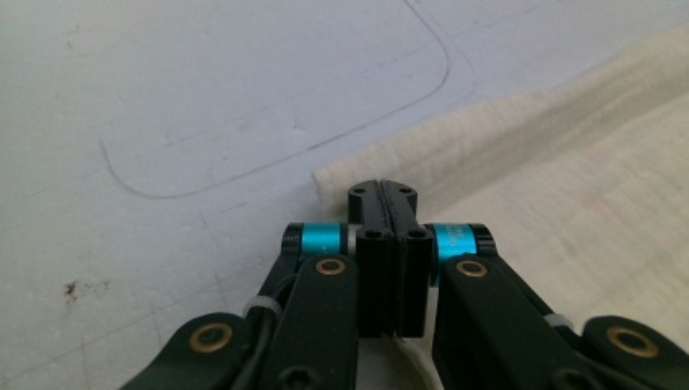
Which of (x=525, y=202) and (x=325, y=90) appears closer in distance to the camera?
(x=525, y=202)

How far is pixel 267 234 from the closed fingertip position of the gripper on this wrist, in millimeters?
35

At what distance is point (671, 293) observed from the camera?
110 millimetres

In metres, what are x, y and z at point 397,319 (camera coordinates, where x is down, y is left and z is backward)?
(0.029, -0.012, -0.082)

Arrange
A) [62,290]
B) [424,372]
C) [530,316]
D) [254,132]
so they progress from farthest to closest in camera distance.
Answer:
1. [254,132]
2. [62,290]
3. [424,372]
4. [530,316]

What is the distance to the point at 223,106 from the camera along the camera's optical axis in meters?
0.138

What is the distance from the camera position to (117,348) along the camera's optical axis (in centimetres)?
9.8

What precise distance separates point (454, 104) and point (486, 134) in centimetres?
2.0

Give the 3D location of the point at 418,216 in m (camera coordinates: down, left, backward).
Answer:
(0.006, -0.022, -0.104)

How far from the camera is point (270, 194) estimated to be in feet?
0.398

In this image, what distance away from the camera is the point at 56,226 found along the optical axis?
0.374ft

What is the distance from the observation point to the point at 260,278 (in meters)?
0.108

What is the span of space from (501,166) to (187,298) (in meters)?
0.115

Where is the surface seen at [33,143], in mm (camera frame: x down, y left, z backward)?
(-19, 114, -128)

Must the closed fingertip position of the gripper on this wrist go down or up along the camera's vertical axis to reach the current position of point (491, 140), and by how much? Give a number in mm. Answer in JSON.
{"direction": "up", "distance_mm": 28}

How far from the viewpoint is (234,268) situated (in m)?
0.109

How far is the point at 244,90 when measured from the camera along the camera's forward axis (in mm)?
142

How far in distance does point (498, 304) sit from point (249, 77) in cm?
12.7

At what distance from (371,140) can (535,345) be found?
3.66 inches

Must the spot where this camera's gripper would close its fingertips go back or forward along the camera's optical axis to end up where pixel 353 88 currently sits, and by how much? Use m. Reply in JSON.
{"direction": "forward", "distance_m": 0.031}

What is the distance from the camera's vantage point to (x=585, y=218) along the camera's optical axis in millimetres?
121

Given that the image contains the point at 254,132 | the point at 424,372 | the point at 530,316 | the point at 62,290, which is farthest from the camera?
the point at 254,132

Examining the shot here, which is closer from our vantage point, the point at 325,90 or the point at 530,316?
the point at 530,316

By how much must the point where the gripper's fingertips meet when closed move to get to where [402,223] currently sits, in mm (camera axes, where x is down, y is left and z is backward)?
(-1, -4, 32)

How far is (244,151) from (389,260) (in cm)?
7.5

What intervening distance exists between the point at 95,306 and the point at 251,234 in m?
0.049

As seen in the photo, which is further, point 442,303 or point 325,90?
point 325,90
